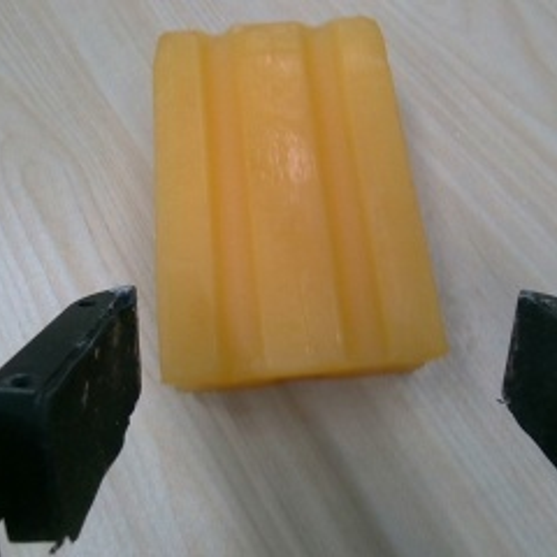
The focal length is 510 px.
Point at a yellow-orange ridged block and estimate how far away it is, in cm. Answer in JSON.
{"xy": [300, 295], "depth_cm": 13.0}
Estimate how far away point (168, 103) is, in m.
0.15
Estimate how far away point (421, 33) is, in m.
0.19
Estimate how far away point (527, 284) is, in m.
0.16
